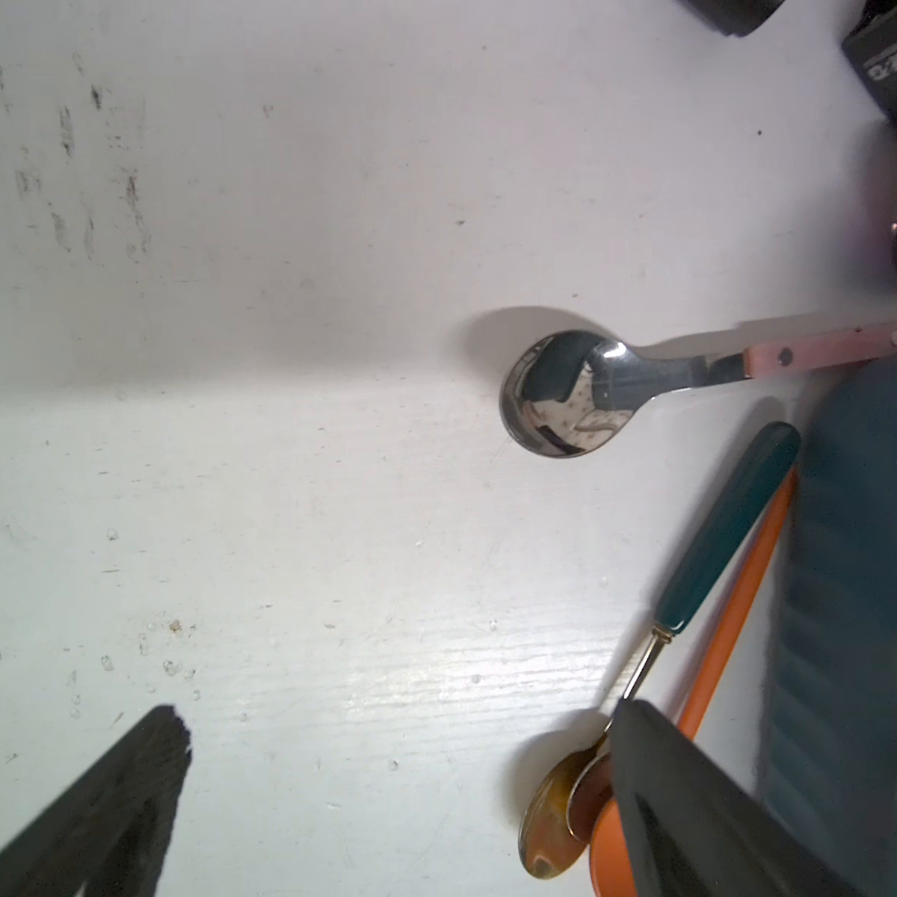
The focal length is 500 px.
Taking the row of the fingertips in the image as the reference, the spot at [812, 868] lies below it.
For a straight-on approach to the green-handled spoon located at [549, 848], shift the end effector 0.056 m right and 0.134 m down.
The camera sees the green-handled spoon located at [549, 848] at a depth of 0.197 m.
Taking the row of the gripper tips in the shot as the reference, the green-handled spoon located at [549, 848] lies below it.
